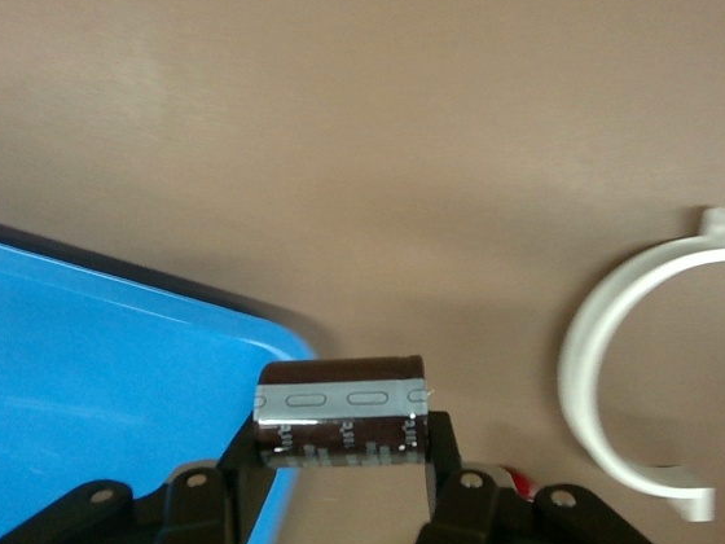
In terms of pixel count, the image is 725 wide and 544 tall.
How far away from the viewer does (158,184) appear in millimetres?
270

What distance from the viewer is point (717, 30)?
0.266 m

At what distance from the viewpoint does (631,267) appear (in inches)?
11.28

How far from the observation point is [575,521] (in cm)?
9.9

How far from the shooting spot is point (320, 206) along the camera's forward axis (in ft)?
0.911

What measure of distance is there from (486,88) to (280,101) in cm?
11.1

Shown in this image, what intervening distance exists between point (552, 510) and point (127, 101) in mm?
264

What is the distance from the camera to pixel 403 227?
283 millimetres

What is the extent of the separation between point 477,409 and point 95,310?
0.757 ft

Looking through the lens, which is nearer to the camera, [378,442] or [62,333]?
[378,442]

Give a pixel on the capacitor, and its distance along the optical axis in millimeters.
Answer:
[339,413], 136 millimeters

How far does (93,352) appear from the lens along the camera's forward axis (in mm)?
288

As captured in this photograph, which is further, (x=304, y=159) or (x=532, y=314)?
(x=532, y=314)

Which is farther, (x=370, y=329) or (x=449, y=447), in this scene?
(x=370, y=329)

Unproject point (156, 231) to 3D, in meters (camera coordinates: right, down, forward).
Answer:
(-0.112, -0.022, 0.276)

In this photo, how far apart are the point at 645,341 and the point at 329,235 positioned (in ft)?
0.678

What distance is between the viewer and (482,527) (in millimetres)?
94

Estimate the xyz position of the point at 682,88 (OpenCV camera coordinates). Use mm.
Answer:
(180, -103, 272)
